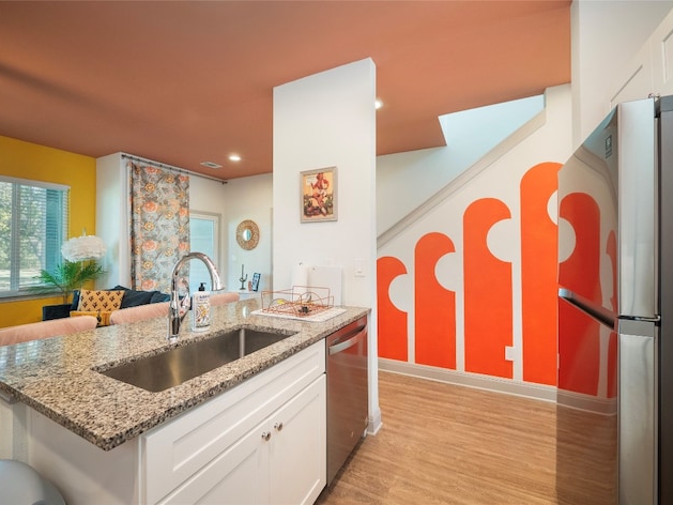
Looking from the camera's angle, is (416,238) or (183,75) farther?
(416,238)

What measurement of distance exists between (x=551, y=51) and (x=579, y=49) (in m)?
0.56

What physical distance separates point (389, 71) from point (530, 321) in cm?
242

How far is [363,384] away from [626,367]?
143 cm

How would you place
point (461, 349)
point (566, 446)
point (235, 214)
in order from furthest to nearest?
point (235, 214)
point (461, 349)
point (566, 446)

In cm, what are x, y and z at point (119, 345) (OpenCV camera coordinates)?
(-91, 39, 127)

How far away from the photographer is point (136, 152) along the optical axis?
166 inches

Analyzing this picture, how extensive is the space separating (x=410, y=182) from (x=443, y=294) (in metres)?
1.82

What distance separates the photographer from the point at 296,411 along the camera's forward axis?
1.31m

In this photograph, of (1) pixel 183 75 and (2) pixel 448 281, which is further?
(2) pixel 448 281

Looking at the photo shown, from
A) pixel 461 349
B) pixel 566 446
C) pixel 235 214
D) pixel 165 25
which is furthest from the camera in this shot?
pixel 235 214

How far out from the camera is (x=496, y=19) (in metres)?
1.80

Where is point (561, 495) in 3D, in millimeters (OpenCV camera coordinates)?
(1002, 1086, 1358)

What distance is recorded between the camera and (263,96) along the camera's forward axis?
8.77 feet

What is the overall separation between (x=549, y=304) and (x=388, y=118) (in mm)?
2285

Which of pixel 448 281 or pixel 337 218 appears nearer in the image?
pixel 337 218

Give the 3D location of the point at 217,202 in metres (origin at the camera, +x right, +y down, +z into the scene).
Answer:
(-2.25, -0.94, 5.75)

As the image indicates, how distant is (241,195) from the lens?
18.6 ft

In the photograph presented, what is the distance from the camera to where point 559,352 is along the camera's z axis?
1.47m

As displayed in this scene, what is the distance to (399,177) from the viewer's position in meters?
4.29

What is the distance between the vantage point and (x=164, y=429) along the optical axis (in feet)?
2.51

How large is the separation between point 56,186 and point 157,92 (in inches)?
102

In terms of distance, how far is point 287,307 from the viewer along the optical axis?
2.00 metres
